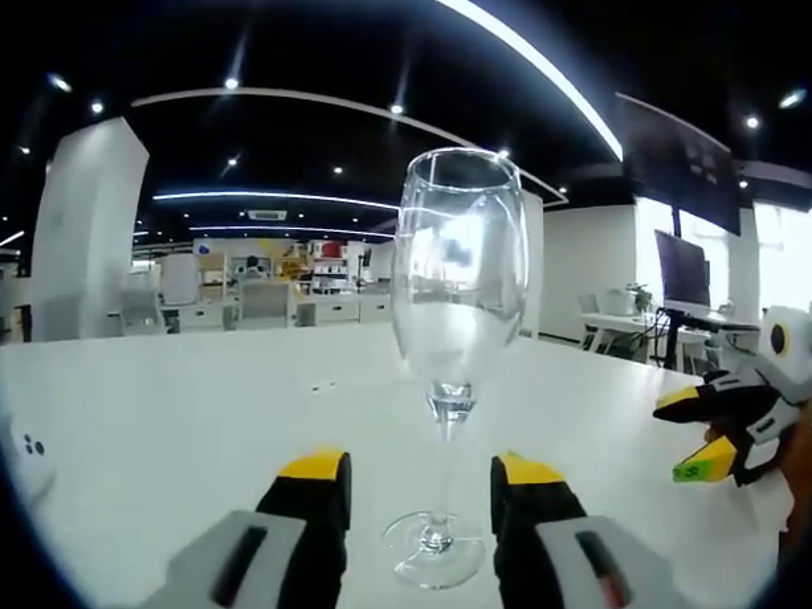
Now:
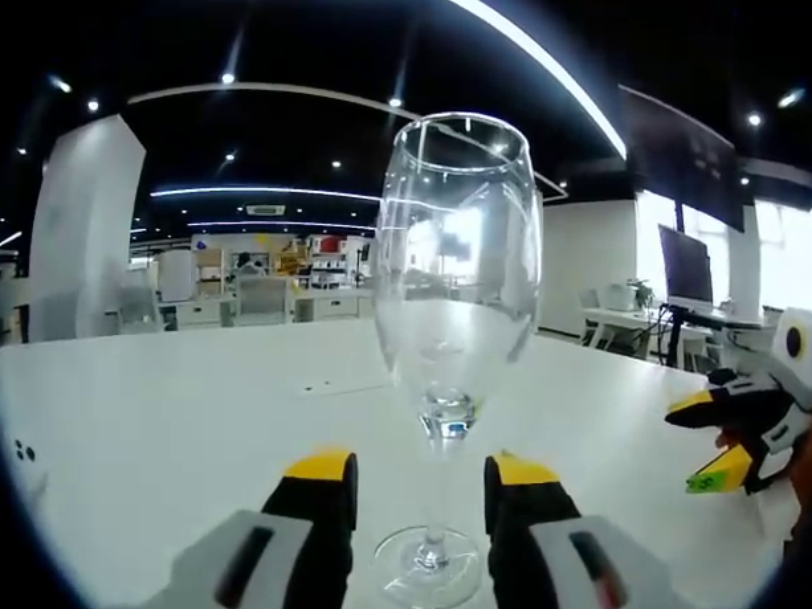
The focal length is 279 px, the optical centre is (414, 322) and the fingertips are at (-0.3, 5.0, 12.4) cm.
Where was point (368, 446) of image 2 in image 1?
[374, 440]
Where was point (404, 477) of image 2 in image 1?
[409, 466]
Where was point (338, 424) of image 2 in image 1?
[342, 422]
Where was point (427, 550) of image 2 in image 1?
[431, 530]
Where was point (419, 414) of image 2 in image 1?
[428, 397]
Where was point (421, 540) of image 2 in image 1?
[426, 522]
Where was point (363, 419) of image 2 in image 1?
[368, 415]
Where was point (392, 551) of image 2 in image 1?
[400, 534]
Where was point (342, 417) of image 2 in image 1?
[347, 414]
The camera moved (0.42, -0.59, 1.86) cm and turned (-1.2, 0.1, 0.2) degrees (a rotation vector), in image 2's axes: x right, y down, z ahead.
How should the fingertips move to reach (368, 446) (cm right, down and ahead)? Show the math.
In image 1: (374, 440)
Lens distortion: too large to triangulate
Depth ~ 26.0 cm
Right of the camera ~ -4.6 cm
Down from the camera ~ 12.5 cm
From the fingertips = (right, down, depth) - fingertips = (-4.6, 12.5, 26.0) - (-0.3, 5.0, 12.4) = (-4.3, 7.5, 13.6) cm
Between the fingers? no
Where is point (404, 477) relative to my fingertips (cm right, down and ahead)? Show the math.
In image 1: (409, 466)
Lens distortion: too large to triangulate
Depth ~ 21.6 cm
Right of the camera ~ -0.9 cm
Down from the camera ~ 13.4 cm
From the fingertips = (right, down, depth) - fingertips = (-0.9, 13.4, 21.6) - (-0.3, 5.0, 12.4) = (-0.6, 8.4, 9.2) cm
Between the fingers? no
